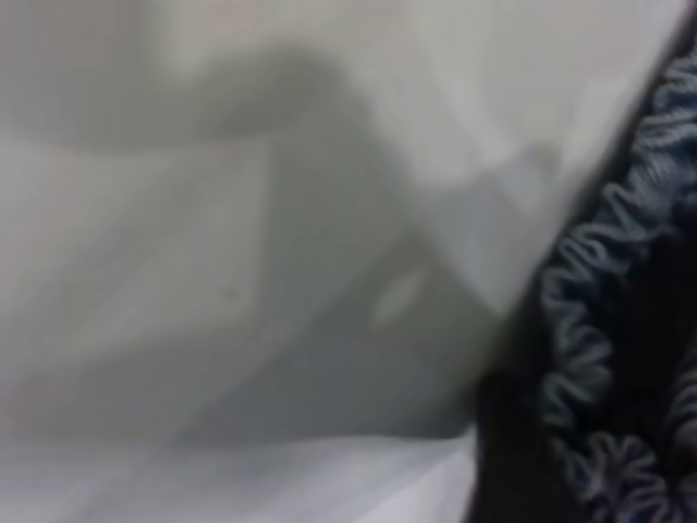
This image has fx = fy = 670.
Check if the ruffled waistband at [610, 251] is closer to camera than the surface at [5, 221]. True or false? False
Of the surface at [40, 81] and the surface at [536, 462], which has the smaller depth? The surface at [40, 81]
What depth does the camera see the surface at [500, 413] at (inches)? Round it. 4 inches
How far is the surface at [536, 462] away from the ruffled waistband at [610, 251] (inches)? Round it. 2 inches
Which of these is closer to the viewer: the surface at [77, 98] or the surface at [637, 400]? The surface at [77, 98]
I want to know how far the surface at [484, 373] is from the camera. Use inches. Round it. 5 inches
